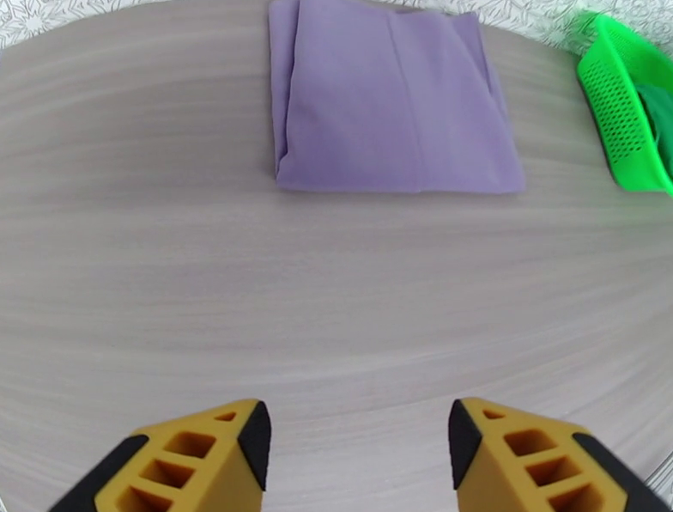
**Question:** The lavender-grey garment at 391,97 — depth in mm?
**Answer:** about 276 mm

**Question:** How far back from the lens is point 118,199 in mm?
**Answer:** about 242 mm

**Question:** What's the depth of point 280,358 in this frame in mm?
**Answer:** about 251 mm

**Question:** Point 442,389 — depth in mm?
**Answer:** about 272 mm

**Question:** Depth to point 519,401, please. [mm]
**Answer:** about 286 mm

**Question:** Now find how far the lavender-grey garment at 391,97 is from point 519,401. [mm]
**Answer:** about 297 mm

